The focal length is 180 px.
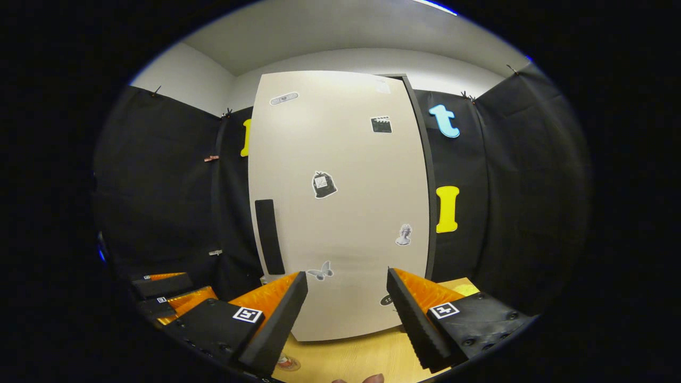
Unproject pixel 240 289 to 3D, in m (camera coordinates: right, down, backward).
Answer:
(-0.654, 0.690, -0.808)

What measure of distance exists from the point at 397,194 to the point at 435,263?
834 mm

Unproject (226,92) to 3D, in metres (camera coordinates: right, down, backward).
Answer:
(-0.836, -0.846, -0.815)

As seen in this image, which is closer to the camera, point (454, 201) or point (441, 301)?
point (441, 301)

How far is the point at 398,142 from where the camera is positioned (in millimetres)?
296

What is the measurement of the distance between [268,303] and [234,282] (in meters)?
1.098

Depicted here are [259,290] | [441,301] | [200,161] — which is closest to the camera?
[441,301]

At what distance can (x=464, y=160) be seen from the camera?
30.37 inches

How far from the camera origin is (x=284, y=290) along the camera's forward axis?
108mm

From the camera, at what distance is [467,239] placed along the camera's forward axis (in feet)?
2.578

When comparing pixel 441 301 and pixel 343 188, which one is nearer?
pixel 441 301

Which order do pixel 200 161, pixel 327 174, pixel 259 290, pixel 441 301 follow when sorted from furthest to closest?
pixel 200 161 > pixel 327 174 > pixel 259 290 > pixel 441 301

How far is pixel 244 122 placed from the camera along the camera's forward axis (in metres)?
0.798

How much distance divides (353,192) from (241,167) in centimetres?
77.6

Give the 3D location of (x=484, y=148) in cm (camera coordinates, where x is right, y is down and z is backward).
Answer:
(87.9, -32.4, -73.9)

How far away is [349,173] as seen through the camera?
0.966 feet

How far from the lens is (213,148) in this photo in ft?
2.538

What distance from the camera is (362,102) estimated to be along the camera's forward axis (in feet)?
0.958

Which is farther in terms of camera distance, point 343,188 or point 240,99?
point 240,99

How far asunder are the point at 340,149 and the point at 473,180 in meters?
0.899

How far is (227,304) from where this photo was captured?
68mm

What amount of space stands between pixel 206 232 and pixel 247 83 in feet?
3.879

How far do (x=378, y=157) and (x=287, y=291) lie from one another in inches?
10.63
